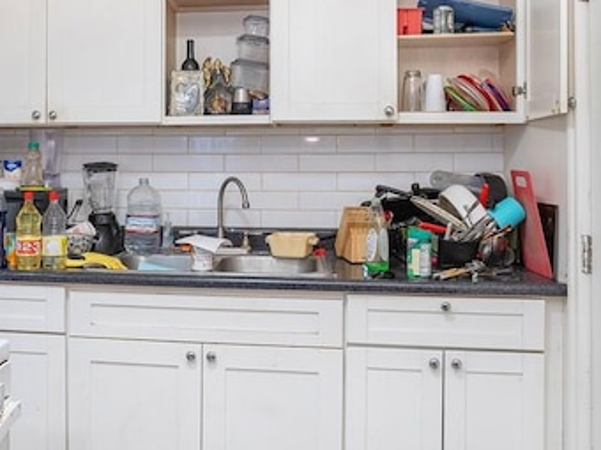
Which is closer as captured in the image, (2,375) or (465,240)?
(2,375)

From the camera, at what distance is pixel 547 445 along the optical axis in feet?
6.57

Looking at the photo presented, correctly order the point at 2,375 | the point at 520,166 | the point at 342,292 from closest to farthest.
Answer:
1. the point at 2,375
2. the point at 342,292
3. the point at 520,166

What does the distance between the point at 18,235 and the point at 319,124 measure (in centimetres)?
117

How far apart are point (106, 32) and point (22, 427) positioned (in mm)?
1445

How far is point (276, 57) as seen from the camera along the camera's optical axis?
2131 millimetres

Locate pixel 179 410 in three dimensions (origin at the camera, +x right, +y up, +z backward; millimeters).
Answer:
(-405, -606, -1959)

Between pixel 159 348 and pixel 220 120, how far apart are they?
841 millimetres

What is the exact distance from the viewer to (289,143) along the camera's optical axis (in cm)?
245

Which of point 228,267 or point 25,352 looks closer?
point 25,352

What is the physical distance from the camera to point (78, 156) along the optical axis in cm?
243

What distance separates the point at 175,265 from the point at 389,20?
1219mm

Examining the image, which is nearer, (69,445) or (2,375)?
(2,375)

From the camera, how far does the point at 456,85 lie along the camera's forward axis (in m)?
2.26

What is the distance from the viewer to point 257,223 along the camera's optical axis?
2.48 meters

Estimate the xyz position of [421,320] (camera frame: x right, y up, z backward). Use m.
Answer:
(0.36, -0.29, -1.94)

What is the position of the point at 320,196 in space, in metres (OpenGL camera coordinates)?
(0.07, 0.12, -2.47)

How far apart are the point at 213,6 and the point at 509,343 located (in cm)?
164

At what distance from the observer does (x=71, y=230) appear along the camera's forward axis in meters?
2.16

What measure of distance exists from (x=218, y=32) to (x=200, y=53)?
12cm

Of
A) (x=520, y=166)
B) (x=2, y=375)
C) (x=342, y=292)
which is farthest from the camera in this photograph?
(x=520, y=166)

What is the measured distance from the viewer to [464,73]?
2.46 metres

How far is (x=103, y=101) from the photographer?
2.13m
